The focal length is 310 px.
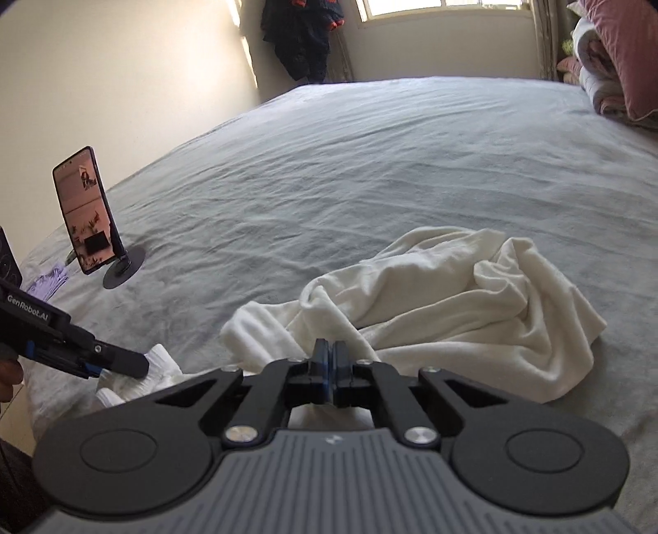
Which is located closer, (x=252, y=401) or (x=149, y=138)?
(x=252, y=401)

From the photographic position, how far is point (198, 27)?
1460 mm

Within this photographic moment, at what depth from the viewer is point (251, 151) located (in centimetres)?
65.4

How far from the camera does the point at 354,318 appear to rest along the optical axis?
183 mm

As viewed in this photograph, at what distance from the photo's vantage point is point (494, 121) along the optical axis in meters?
0.493

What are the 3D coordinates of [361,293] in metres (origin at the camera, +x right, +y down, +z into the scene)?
(0.019, 0.013, 0.187)

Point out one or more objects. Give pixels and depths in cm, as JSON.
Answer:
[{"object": "round stand", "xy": [121, 277], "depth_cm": 35.3}, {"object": "cuff", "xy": [161, 369], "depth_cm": 17.7}, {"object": "crumpled white garment", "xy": [452, 304], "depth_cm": 16.5}, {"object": "grey bedspread", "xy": [370, 172], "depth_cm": 39.6}]

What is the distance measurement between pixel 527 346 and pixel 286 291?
0.181 metres

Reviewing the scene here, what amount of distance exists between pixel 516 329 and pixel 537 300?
0.023 metres

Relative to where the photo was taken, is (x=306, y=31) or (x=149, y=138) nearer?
(x=149, y=138)

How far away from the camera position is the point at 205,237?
36.5 centimetres

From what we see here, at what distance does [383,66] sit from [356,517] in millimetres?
2783

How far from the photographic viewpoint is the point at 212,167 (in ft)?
2.113

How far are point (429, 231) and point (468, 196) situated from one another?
10.5cm

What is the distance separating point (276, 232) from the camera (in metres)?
0.326

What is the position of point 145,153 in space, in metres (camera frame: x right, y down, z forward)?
(-1.081, -0.696, 1.445)

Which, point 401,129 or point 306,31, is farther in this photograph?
point 306,31

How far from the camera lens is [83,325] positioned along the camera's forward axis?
289mm
